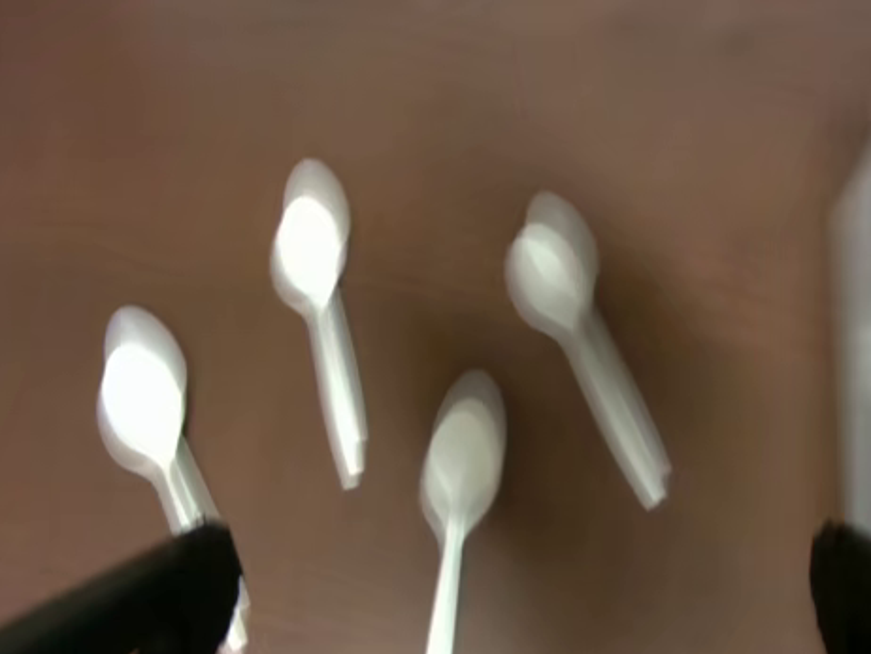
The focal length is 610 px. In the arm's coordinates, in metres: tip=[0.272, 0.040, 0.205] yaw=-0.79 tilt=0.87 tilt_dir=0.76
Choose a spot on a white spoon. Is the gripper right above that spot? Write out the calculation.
White spoon: at (313, 227)
Where the gripper would land: (505, 589)
Error right in the image ≈ -0.115 m
Error up in the image ≈ 0.197 m
Image right, in the arm's axes = (cos(yaw), sin(yaw)) = (cos(-0.79), sin(-0.79)) = (0.704, -0.710)
Image up, in the arm's axes = (-sin(yaw), cos(yaw)) = (0.710, 0.704)
Move = error right * image right + error up * image up = -0.115 * (0.704, -0.710) + 0.197 * (0.710, 0.704) = (0.059, 0.220) m
New position = tip + move = (0.272, 0.040) + (0.059, 0.220) = (0.331, 0.260) m
Length of the move = sqrt(0.059^2 + 0.220^2) = 0.228 m
Lined up (within 0.02 m)? 0.228 >= 0.02, so no
